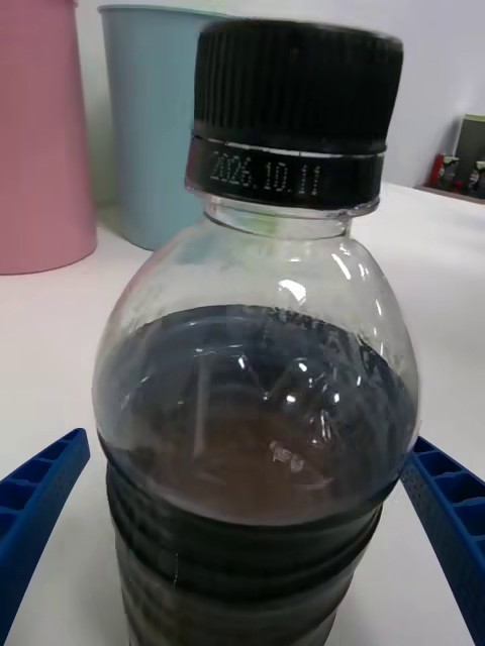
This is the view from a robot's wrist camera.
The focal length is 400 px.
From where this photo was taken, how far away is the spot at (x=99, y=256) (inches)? about 16.8 in
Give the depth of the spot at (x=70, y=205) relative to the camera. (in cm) about 38.3 cm
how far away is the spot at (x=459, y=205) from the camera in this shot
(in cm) about 73.7 cm
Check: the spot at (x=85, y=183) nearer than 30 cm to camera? no
